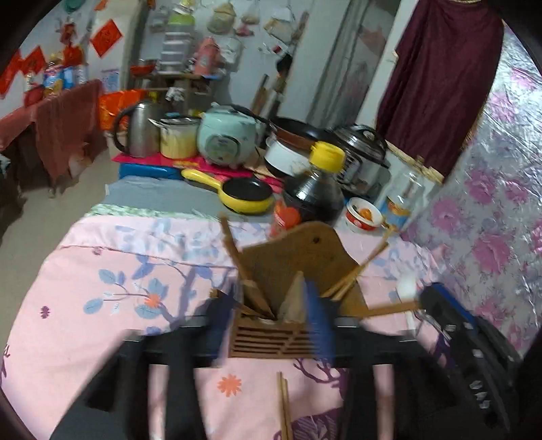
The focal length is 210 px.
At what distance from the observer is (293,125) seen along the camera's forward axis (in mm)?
759

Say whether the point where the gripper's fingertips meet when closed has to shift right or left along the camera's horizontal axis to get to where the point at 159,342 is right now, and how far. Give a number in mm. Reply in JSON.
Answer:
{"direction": "left", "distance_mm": 46}

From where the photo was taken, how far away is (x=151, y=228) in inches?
15.37

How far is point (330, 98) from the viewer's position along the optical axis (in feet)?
5.642

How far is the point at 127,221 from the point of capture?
38.2cm

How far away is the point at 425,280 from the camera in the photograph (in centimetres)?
48.3

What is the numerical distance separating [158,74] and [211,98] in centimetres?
56.7

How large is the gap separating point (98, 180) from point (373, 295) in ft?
5.998

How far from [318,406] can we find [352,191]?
29.42 inches

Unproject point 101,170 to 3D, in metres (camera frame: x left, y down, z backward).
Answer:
(1.429, -0.507, -1.261)

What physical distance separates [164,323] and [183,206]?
1.114 ft

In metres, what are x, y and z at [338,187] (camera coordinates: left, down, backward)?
(-0.074, -0.047, -0.220)

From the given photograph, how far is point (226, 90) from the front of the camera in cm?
176.1

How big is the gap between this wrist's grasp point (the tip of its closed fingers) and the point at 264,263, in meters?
0.093

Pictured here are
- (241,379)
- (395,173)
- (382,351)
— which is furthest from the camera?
(395,173)

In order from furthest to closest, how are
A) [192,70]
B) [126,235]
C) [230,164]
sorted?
[192,70]
[230,164]
[126,235]

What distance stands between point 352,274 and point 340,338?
17.1cm

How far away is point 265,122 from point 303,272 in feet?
1.960

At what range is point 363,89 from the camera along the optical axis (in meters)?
1.646

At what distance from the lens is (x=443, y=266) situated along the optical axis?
0.499 metres

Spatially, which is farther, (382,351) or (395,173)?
(395,173)

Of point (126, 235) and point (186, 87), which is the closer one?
point (126, 235)

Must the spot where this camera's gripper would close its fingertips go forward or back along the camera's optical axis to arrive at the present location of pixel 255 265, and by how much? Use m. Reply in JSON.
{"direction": "forward", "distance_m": 0.092}

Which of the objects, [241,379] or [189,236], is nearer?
[241,379]

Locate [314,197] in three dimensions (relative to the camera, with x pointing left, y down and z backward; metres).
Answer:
(-0.043, -0.034, -0.208)

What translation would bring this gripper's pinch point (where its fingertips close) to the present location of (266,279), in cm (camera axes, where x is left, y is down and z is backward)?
(0.6, 2.2, -10.5)

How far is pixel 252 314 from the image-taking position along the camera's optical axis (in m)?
0.191
